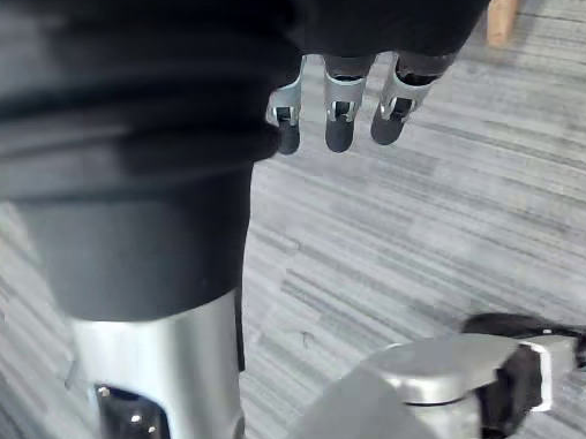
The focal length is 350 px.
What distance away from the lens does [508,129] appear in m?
0.538

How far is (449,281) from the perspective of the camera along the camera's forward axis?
558 mm

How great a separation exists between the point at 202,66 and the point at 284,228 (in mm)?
671

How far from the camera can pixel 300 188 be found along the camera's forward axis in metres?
0.713

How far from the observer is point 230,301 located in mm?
65

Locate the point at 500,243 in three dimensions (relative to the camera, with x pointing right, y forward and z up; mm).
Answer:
(314, 525, -37)

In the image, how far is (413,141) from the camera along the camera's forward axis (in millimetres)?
604

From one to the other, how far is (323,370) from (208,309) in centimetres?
63.9

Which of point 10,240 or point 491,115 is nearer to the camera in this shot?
point 491,115

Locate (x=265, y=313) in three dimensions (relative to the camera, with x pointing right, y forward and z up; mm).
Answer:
(-56, 711, -194)

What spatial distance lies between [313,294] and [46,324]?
2.963ft

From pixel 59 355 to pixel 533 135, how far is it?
1.264 metres

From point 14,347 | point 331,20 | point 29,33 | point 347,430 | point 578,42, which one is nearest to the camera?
point 29,33

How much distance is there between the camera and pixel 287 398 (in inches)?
26.10

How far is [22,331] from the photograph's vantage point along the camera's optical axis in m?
1.116

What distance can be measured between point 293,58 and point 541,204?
57.3 cm

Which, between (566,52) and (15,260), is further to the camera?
(15,260)

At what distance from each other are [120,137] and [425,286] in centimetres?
59.7

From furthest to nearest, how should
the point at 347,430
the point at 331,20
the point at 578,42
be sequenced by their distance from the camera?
the point at 578,42 → the point at 347,430 → the point at 331,20

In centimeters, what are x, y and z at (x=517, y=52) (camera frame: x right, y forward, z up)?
(35.1, 54.6, 26.2)

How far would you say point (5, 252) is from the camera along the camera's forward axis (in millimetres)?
1236

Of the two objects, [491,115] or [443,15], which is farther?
[491,115]

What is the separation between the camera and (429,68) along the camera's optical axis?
0.358 feet
